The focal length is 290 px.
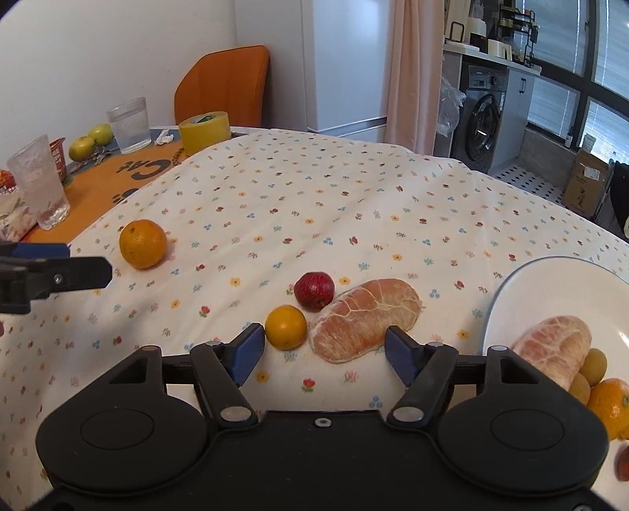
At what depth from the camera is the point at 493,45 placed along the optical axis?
1158 millimetres

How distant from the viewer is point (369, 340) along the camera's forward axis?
0.510ft

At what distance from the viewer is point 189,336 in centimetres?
17.0

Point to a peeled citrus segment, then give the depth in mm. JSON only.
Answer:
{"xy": [364, 319], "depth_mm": 154}

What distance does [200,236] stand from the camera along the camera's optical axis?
0.808 feet

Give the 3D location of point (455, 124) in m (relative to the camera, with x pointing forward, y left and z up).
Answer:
(1.200, -0.631, 0.652)

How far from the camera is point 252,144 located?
0.391 meters

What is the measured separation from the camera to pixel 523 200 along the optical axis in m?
0.287

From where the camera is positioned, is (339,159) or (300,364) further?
(339,159)

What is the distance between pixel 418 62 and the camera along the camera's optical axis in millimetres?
848

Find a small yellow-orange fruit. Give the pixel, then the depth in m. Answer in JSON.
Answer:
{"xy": [286, 327], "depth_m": 0.157}

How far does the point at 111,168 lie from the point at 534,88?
2.837 m

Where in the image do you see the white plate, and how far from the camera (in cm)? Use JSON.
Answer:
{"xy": [507, 291], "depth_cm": 14.4}

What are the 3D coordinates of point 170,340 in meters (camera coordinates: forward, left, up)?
(0.167, 0.099, -0.052)

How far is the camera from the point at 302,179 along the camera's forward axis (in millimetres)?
316

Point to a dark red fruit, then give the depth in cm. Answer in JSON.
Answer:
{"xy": [313, 291], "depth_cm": 17.7}

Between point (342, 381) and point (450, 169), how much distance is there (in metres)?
0.305

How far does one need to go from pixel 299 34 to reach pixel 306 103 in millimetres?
233

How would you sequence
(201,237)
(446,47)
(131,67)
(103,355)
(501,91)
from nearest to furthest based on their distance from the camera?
(103,355) → (201,237) → (131,67) → (446,47) → (501,91)

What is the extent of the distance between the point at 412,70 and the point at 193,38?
0.883 meters

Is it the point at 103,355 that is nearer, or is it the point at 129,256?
the point at 103,355
